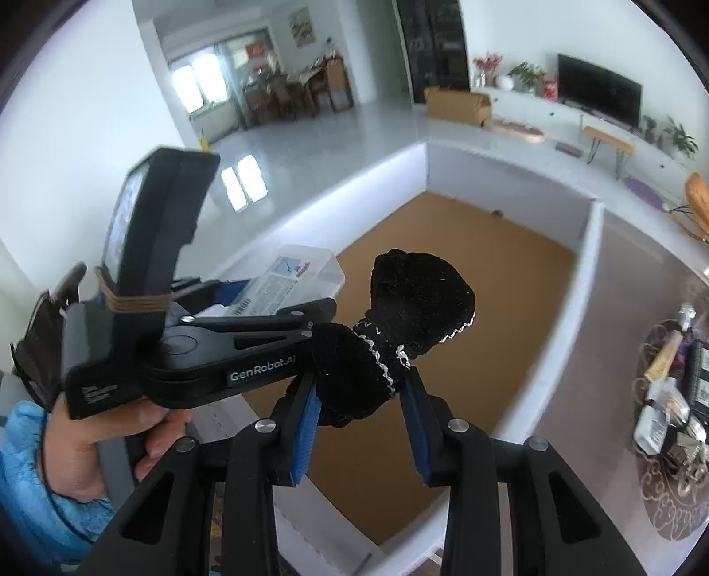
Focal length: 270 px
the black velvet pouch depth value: 10.7 cm
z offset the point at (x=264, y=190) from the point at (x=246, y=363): 188.5 cm
